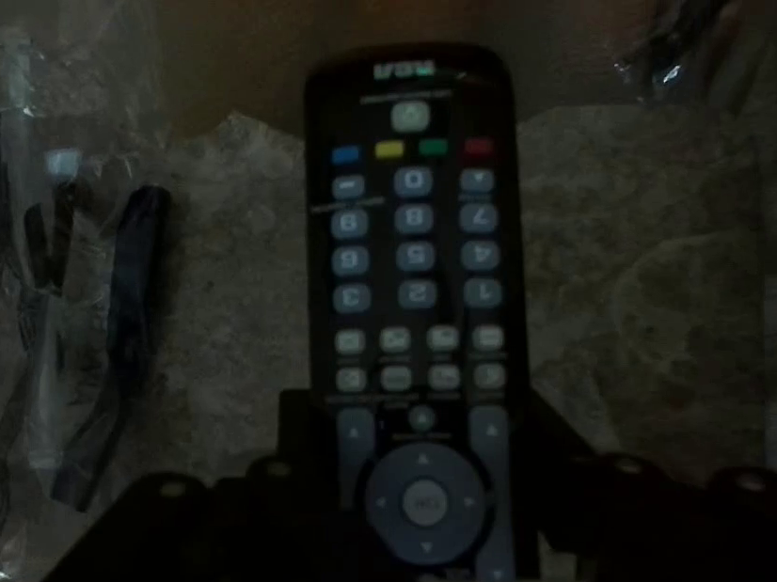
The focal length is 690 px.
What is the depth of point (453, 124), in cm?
14.9
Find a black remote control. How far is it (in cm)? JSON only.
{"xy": [410, 142], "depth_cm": 15.0}
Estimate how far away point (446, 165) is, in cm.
14.9
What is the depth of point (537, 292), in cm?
22.9
